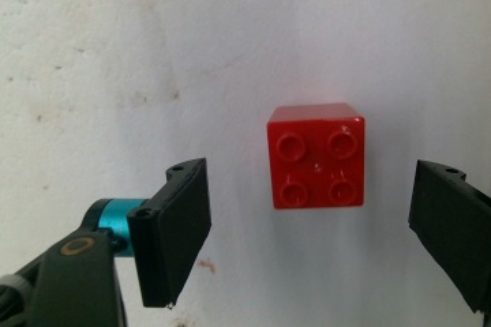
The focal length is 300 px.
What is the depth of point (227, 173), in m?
0.146
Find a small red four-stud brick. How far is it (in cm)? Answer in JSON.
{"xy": [317, 157], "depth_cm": 9.4}
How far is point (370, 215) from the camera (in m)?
0.147
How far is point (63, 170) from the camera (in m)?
0.153
